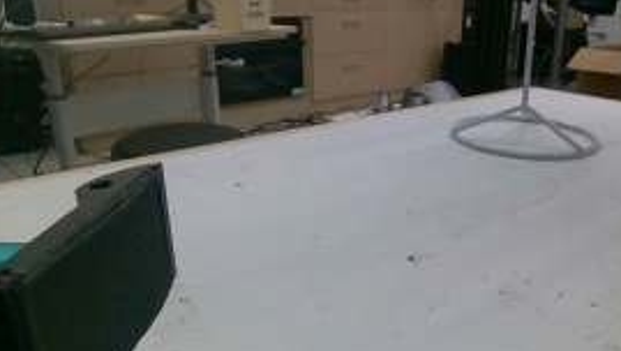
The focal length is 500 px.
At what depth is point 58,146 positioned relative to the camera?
1.693 m

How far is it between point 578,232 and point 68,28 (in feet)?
4.839

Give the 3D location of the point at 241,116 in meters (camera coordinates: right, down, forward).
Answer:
(-0.366, -0.320, 2.749)

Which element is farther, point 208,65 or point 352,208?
point 208,65

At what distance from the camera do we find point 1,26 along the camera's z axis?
1.516 metres

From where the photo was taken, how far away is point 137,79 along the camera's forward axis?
2.246 meters

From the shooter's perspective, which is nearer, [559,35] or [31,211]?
[31,211]

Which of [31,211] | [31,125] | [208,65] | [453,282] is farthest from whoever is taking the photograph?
[31,125]

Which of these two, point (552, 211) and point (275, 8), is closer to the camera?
point (552, 211)

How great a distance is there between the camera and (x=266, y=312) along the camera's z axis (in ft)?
0.732

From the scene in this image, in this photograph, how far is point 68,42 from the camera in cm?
129.9

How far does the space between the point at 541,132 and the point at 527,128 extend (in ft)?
0.065

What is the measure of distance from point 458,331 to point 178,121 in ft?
6.473

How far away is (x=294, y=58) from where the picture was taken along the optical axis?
110.57 inches

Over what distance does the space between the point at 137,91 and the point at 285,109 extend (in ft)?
3.612

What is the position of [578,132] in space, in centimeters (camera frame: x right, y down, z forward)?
(26.9, -4.2, 47.6)

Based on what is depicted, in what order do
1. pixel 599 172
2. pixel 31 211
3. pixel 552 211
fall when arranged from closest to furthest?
pixel 552 211
pixel 31 211
pixel 599 172

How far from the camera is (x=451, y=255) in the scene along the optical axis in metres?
0.264

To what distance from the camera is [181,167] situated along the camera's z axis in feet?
1.319

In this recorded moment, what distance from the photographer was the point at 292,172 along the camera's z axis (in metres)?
0.388

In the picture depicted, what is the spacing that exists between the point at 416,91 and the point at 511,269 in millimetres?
2406

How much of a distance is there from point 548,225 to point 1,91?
96.42 inches

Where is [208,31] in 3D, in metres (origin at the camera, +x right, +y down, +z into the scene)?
(-0.317, -0.458, 1.604)
